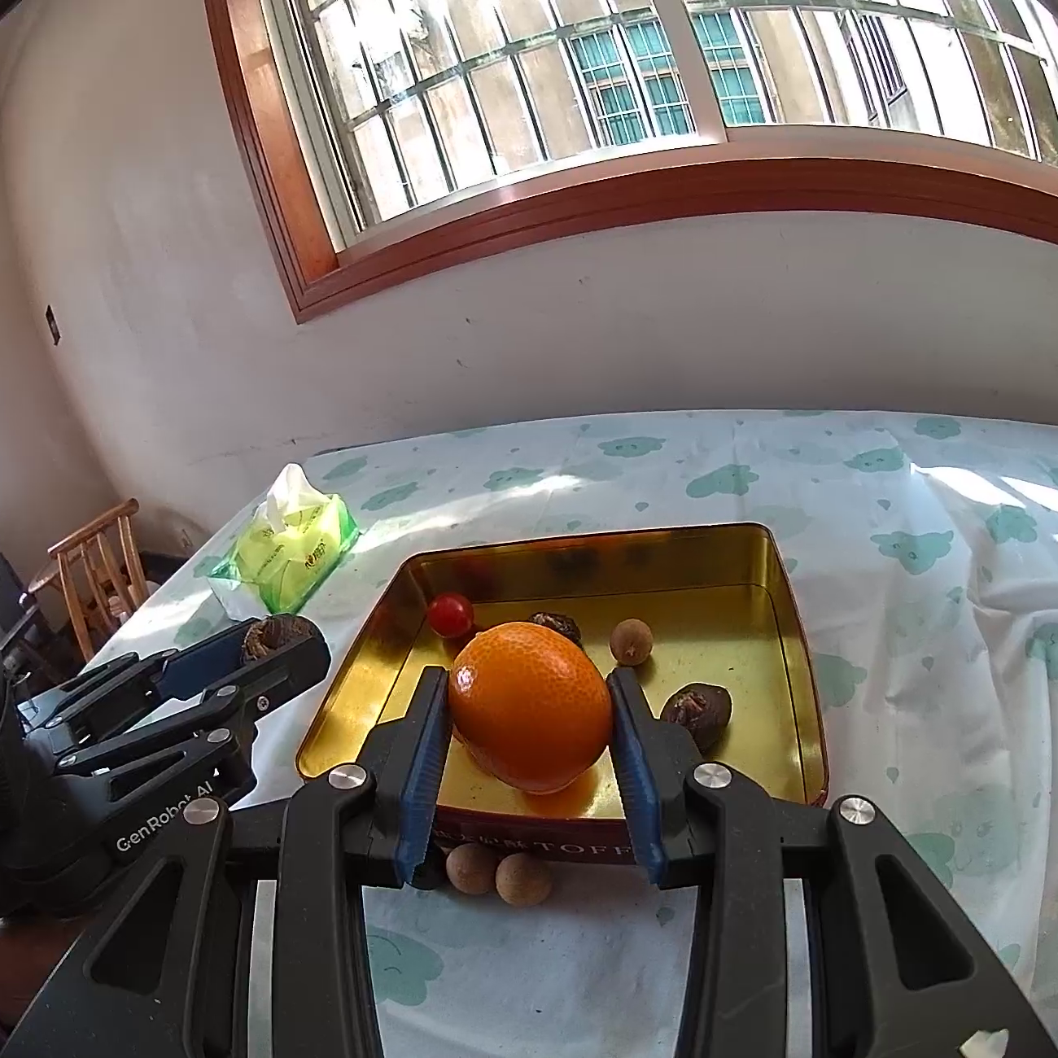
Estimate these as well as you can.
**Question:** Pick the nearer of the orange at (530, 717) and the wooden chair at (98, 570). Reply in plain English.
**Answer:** Between the orange at (530, 717) and the wooden chair at (98, 570), the one closer to the camera is the orange.

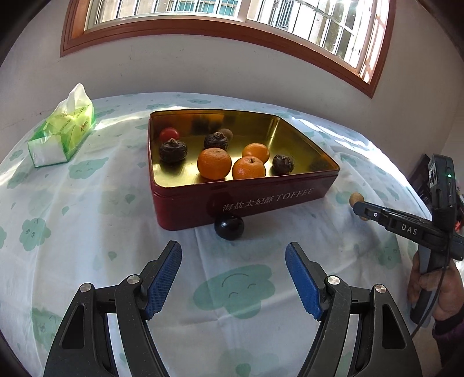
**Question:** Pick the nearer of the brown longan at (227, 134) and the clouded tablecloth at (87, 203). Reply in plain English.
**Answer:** Between the brown longan at (227, 134) and the clouded tablecloth at (87, 203), the one closer to the camera is the clouded tablecloth.

